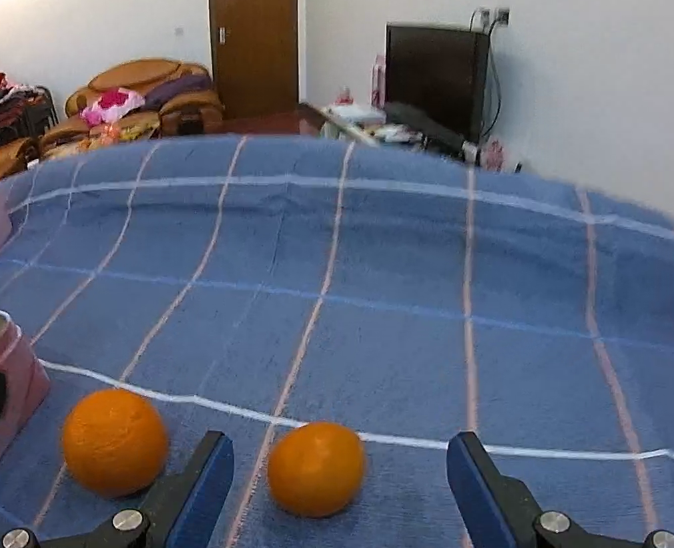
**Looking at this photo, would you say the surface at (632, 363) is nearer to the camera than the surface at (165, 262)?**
Yes.

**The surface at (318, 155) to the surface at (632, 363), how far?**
It comes to 25.8 centimeters.

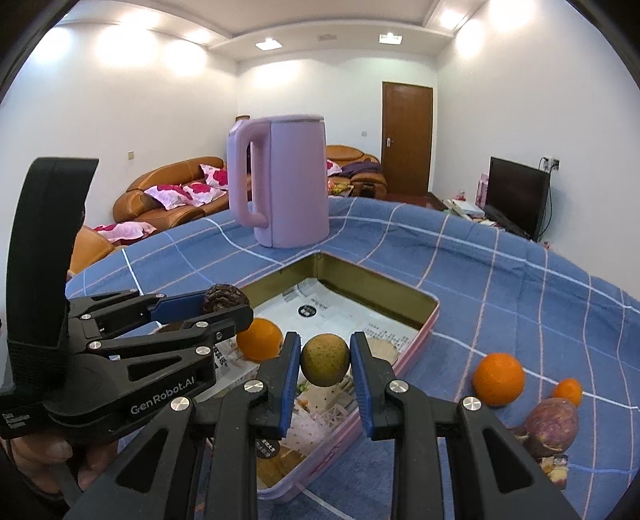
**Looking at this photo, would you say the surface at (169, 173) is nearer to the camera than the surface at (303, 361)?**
No.

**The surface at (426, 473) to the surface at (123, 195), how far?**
It comes to 273.1 centimeters.

